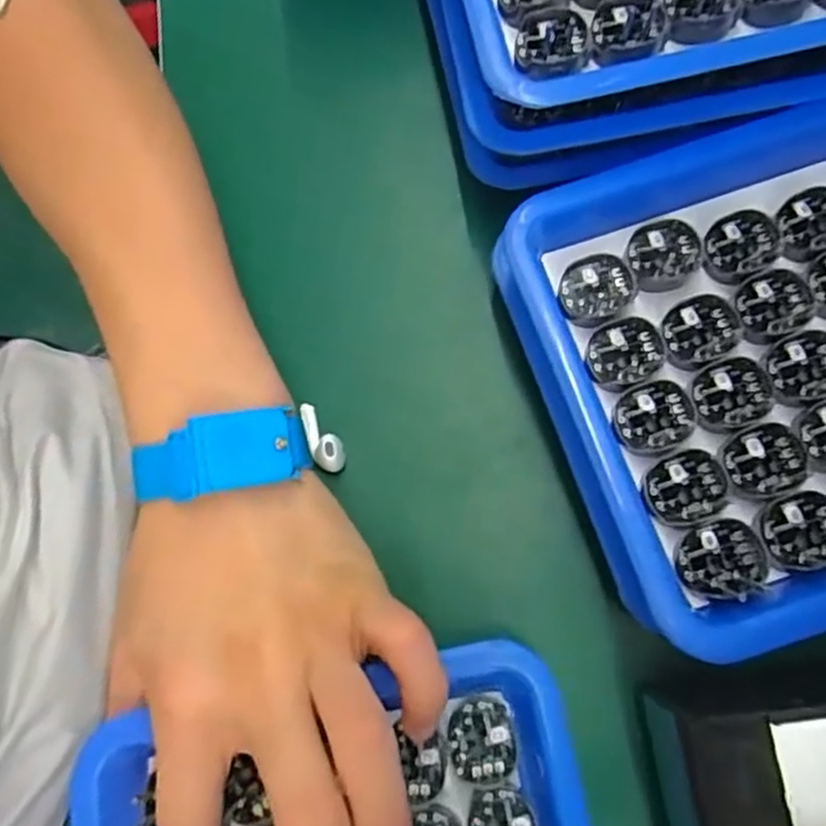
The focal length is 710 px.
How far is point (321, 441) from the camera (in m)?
0.294
